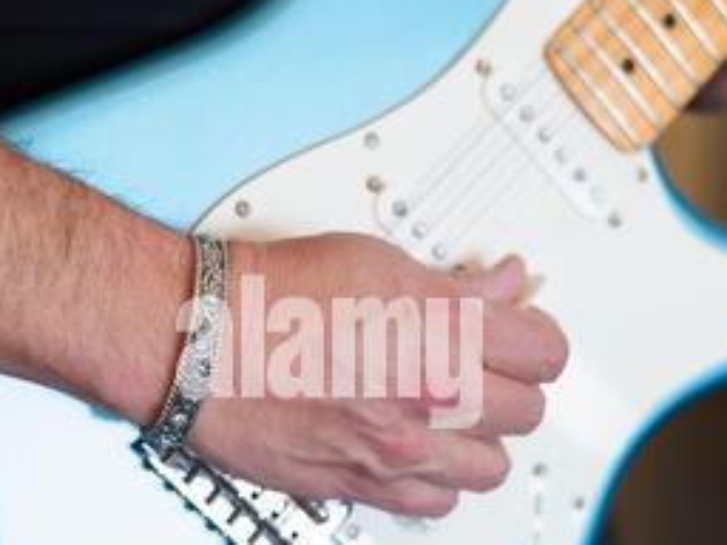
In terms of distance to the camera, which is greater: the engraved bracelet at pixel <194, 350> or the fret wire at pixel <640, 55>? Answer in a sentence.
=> The fret wire is further.
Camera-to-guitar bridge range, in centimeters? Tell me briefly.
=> Estimated at 95.3 cm.
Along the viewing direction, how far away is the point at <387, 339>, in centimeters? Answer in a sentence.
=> That's 89.4 cm.
